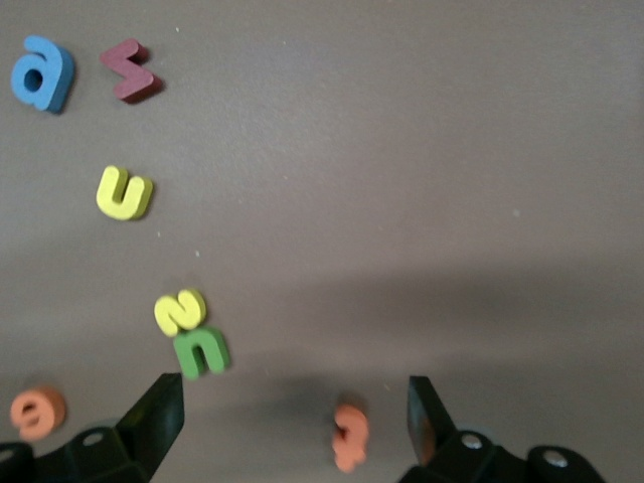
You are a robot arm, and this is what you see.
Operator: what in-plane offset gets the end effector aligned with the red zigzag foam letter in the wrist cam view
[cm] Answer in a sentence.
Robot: To center the red zigzag foam letter on the tool axis, the gripper moves 8.0 cm to the left and 13.4 cm up.
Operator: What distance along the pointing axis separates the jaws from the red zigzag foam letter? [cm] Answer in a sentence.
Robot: The gripper's remaining advance to be level with the red zigzag foam letter is 4.3 cm.
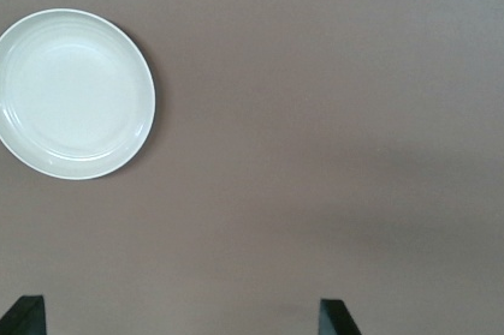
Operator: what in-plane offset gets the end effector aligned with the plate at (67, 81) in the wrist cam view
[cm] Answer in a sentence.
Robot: To center the plate at (67, 81) on the tool axis, the gripper moves 16.1 cm to the left and 8.4 cm up.
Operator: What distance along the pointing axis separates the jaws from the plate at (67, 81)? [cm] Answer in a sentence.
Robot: The gripper's remaining advance to be level with the plate at (67, 81) is 39.7 cm.
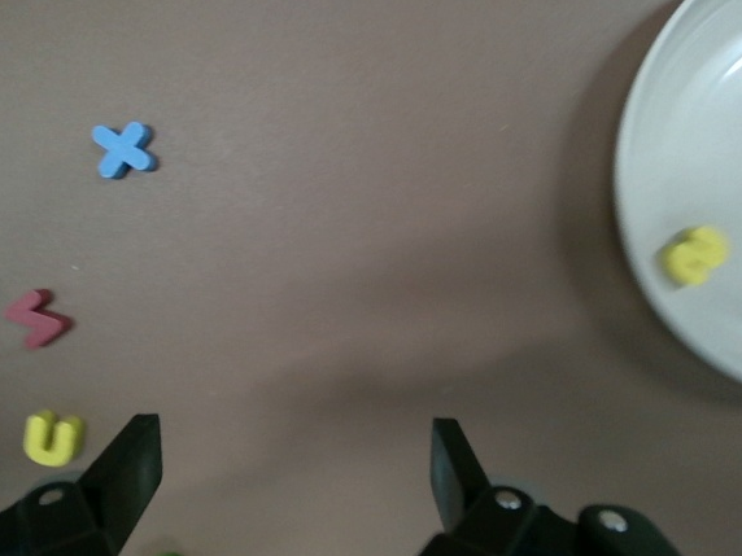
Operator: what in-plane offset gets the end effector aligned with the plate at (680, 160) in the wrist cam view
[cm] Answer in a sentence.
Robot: To center the plate on the tool axis, the gripper moves 16.3 cm to the right and 9.2 cm up.
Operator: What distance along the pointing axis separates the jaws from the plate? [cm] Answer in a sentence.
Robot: The gripper's remaining advance to be level with the plate is 6.3 cm.
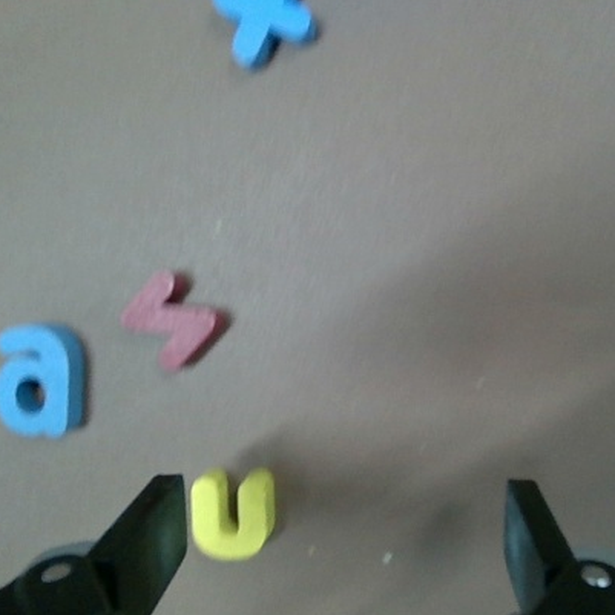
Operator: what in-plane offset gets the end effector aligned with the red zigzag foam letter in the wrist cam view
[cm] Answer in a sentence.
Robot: To center the red zigzag foam letter on the tool axis, the gripper moves 4.7 cm to the left and 4.4 cm up.
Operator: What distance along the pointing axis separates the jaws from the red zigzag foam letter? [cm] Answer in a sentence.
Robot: The gripper's remaining advance to be level with the red zigzag foam letter is 1.7 cm.
